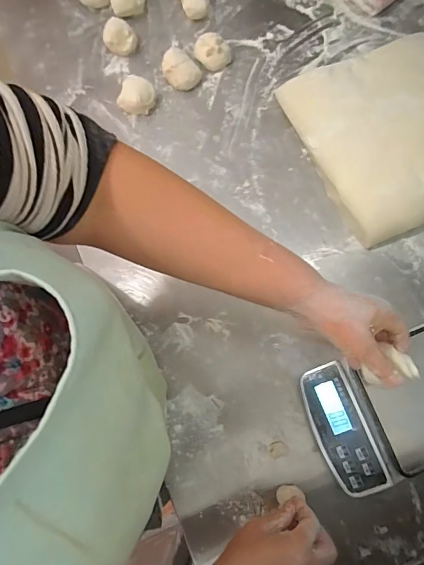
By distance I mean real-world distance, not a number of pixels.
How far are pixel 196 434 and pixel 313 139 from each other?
0.418 m

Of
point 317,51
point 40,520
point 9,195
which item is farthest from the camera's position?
point 317,51

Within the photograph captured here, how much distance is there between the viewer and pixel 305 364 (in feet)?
1.564

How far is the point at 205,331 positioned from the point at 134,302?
4.16 inches

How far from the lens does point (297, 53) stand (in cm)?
61.0

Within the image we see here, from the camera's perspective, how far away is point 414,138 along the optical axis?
0.482 metres

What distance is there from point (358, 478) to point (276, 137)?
0.474 metres

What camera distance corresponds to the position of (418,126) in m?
0.483

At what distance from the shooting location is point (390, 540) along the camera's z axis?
0.416 m

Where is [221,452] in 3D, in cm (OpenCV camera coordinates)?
(1.5, 21.6, 47.0)

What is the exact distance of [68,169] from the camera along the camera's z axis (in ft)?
0.851

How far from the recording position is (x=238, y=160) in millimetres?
576

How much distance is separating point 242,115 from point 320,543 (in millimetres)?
561

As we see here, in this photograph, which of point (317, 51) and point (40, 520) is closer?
point (40, 520)

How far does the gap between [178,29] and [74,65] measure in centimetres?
17.0

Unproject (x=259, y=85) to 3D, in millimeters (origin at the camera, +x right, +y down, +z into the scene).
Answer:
(76, -289, 601)

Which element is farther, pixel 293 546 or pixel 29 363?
pixel 293 546

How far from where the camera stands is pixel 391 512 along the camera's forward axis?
0.424 meters

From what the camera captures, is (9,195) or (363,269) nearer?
(9,195)

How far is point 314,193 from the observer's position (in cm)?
54.9

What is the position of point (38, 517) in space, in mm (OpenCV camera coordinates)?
(-82, 114, 188)

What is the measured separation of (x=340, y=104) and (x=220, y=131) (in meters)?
0.175

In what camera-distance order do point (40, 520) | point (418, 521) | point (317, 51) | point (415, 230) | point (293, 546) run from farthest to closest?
point (317, 51) → point (415, 230) → point (418, 521) → point (293, 546) → point (40, 520)
